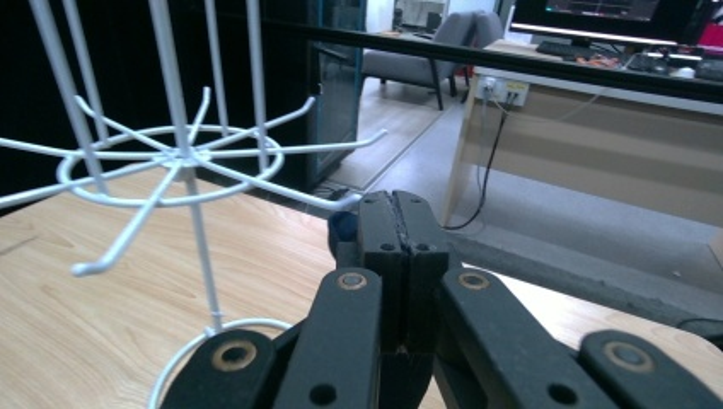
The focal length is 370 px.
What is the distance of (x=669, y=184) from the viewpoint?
47.46 inches

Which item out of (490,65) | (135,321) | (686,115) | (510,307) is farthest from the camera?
(686,115)

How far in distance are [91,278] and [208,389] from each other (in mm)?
424

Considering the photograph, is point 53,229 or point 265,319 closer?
point 265,319

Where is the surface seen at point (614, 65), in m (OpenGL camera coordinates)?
(0.854, 0.466, -1.236)

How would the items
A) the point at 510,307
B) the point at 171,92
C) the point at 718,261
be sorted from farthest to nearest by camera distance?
the point at 718,261 > the point at 171,92 > the point at 510,307

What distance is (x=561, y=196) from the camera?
1957mm

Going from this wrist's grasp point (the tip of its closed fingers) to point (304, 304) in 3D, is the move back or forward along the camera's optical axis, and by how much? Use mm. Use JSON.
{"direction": "forward", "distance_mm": 261}

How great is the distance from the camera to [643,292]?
1.378 m

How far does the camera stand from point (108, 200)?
5.67 inches

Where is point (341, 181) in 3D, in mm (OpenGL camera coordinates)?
(-96, 117, -1923)

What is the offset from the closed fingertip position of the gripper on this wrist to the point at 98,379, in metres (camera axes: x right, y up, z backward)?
(-0.218, -0.133, -0.180)

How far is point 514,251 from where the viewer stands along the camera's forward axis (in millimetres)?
1539

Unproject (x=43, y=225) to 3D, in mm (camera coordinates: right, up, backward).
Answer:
(-388, -27, -450)

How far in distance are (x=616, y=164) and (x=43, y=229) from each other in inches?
58.44

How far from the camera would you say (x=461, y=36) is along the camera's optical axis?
2.887m

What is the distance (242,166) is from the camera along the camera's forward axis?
1540mm

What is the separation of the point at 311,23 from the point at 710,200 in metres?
1.448

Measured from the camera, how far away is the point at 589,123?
3.962ft

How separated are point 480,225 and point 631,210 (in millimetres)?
876

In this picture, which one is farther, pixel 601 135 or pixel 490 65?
pixel 601 135

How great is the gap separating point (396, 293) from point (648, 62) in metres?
1.670

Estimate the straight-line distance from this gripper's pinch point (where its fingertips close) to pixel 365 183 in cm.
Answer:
181.9

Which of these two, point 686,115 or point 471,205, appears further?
point 471,205

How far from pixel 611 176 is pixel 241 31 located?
1336mm

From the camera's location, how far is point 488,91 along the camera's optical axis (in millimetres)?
1267

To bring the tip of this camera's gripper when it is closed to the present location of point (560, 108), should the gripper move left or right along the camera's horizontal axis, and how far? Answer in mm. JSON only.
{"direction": "right", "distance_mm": 651}
